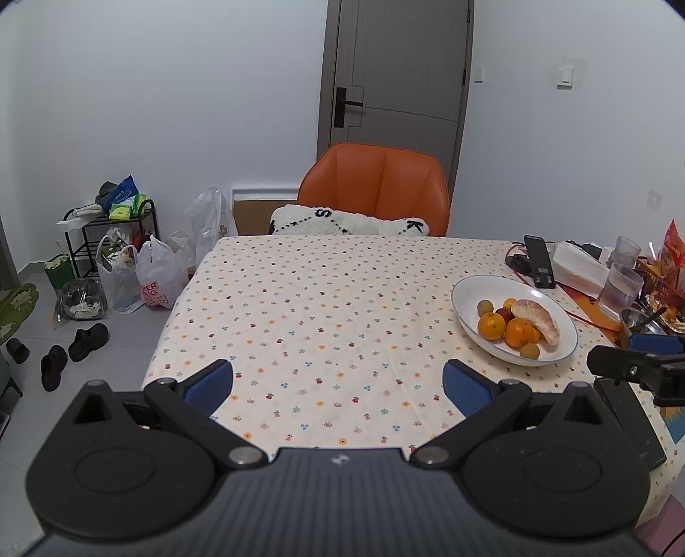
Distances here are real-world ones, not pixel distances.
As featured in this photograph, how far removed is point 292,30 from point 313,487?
193.0 cm

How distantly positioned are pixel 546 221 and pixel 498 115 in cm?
66.3

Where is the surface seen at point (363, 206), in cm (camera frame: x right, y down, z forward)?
(7.6, -25.9, 101.7)

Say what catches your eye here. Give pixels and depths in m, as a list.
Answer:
- white plate [561, 321]: 0.403 m
- orange chair [377, 188]: 0.998 m

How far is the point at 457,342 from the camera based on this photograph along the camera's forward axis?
0.405m

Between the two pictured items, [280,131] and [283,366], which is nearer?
[283,366]

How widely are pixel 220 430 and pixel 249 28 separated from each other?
1934 millimetres

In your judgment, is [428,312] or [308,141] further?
[308,141]

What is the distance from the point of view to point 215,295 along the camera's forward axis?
0.457m

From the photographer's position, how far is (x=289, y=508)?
0.044 meters

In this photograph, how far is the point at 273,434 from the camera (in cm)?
27.1

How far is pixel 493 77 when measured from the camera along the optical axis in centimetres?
132.1

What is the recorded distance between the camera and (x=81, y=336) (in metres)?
1.168

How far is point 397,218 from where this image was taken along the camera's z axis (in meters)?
0.985

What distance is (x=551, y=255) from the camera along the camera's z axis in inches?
23.37

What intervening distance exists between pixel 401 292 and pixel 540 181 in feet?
3.645

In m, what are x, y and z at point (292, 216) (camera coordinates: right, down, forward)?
(-0.144, -0.212, 0.941)

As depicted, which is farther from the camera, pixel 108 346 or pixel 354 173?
pixel 108 346
